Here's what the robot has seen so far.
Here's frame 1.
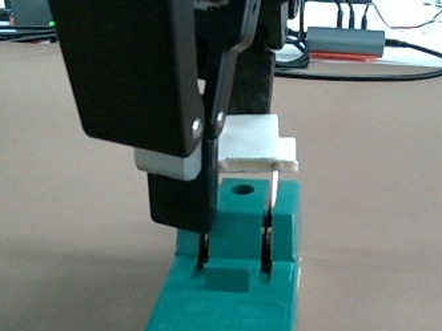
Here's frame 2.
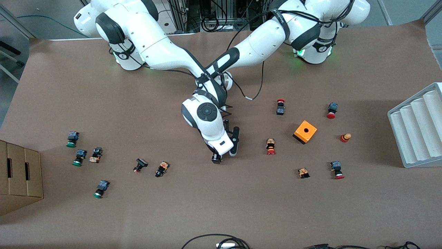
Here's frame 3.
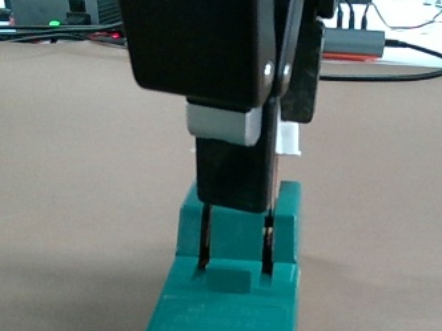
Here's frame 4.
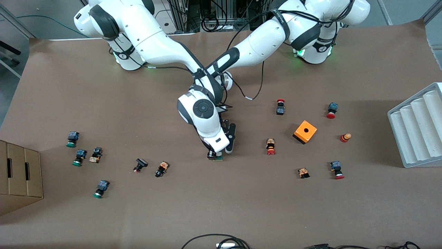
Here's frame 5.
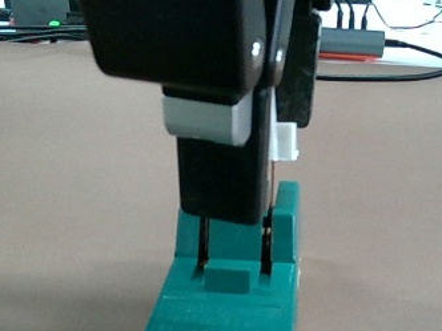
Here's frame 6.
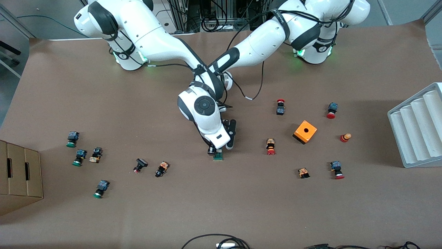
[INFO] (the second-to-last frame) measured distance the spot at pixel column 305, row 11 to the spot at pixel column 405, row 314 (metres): 0.120
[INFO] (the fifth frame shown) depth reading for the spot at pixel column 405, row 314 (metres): 0.194
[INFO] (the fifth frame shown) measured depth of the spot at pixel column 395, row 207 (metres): 0.274
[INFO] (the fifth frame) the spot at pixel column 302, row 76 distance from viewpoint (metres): 0.184
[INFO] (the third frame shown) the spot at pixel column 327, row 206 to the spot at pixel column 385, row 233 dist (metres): 0.037
